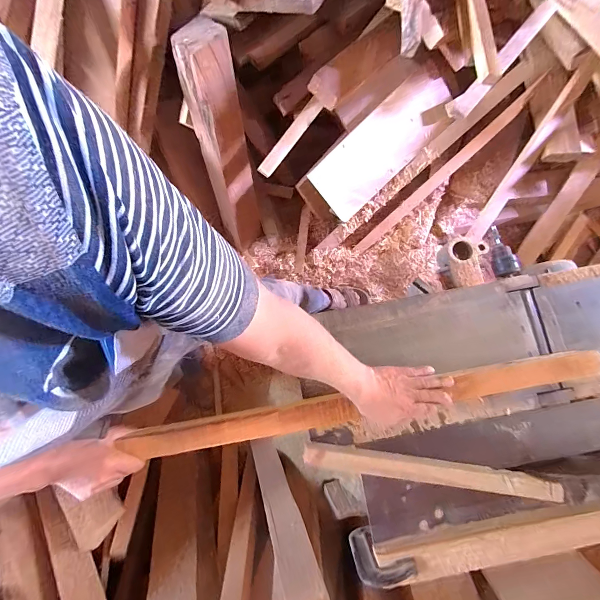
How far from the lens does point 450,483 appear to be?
1.815ft

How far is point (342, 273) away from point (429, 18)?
81.3 cm

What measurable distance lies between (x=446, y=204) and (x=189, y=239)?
1314 mm

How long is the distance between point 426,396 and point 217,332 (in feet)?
1.410

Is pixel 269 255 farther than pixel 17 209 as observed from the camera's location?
Yes

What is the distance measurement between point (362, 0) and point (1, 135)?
1.260 meters

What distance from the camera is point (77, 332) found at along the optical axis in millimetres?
200

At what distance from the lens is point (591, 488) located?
59.2 centimetres

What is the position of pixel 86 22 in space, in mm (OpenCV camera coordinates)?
(-597, -778, 874)

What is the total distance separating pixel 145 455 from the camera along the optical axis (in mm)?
530

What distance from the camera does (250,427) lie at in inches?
21.59

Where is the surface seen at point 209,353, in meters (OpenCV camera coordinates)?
(-0.369, 0.217, 1.276)

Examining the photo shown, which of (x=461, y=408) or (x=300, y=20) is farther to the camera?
(x=300, y=20)

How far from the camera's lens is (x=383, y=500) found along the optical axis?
1.942ft

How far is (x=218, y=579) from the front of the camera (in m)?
0.705

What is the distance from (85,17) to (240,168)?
55.7cm

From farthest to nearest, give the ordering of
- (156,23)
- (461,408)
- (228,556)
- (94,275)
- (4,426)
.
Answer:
(156,23), (228,556), (461,408), (4,426), (94,275)

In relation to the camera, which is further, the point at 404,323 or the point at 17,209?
the point at 404,323

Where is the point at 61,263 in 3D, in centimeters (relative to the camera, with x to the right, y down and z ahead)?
(-10.5, -1.6, 13.7)

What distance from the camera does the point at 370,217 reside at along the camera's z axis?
1177mm

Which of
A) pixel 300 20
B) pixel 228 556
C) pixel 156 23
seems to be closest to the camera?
pixel 228 556

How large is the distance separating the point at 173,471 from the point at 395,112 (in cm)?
135.5

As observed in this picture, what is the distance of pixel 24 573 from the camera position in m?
0.704
